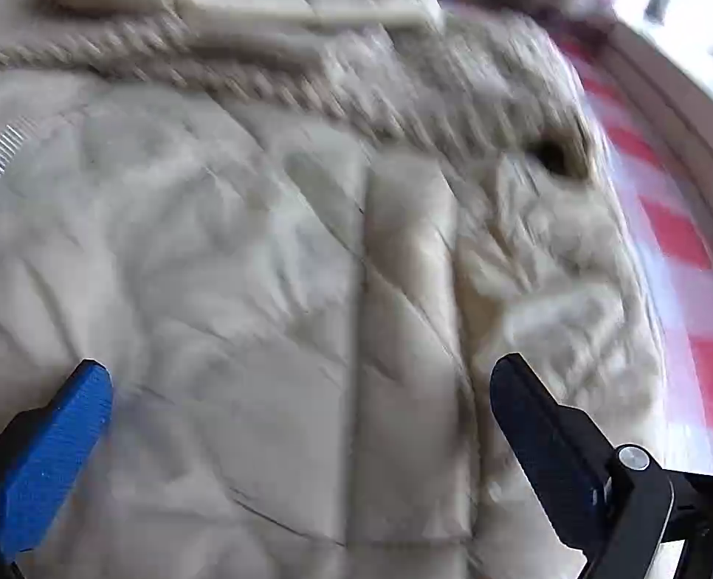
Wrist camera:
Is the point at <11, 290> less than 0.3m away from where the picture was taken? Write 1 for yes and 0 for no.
1
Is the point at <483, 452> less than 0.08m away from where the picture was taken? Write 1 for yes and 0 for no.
0
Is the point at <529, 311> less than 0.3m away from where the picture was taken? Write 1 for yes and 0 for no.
1
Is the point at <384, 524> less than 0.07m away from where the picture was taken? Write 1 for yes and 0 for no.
0
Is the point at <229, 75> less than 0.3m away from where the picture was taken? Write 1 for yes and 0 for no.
1
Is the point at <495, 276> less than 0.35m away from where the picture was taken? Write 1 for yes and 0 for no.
1
